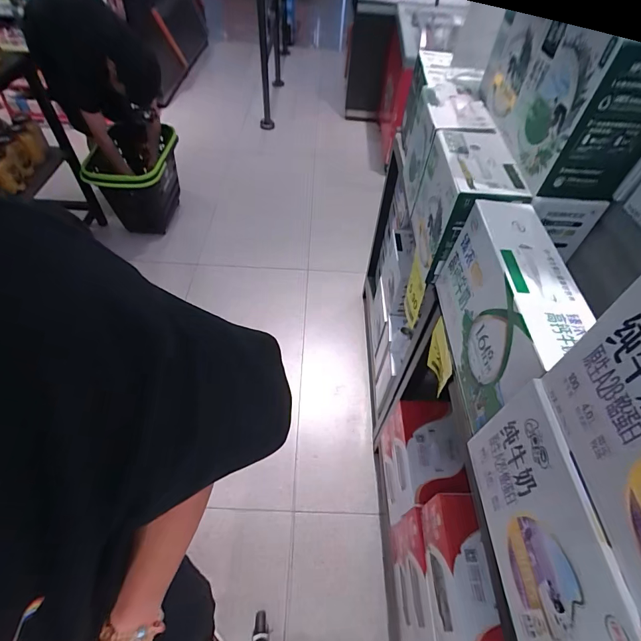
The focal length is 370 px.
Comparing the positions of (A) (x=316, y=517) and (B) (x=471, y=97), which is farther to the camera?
(A) (x=316, y=517)

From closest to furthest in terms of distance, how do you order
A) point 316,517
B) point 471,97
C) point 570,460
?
point 570,460 < point 471,97 < point 316,517

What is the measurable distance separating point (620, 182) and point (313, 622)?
4.285 feet

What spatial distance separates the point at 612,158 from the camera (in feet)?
2.005

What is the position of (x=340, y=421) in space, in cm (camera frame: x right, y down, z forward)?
(8.0, 39.7, 147.8)

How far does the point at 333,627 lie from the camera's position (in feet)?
3.506

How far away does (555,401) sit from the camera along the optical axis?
0.418m

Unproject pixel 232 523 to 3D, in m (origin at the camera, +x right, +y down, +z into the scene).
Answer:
(-0.290, 0.671, 1.235)

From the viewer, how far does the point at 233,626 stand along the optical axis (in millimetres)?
1074

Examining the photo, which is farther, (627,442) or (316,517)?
(316,517)

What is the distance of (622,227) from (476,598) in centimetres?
72.7

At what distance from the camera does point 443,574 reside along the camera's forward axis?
74.7cm

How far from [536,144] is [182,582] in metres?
0.942

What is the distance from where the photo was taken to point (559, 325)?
499 millimetres

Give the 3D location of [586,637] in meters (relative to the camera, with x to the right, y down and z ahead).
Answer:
(0.248, 0.296, 0.350)

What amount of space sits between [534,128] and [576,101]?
11.5 centimetres

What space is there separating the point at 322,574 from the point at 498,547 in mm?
842

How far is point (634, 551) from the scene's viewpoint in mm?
318

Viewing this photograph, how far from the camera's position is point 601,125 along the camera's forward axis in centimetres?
57.4

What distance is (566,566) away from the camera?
0.388m

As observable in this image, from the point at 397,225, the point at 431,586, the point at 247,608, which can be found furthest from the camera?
the point at 397,225

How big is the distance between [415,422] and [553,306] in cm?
69.3
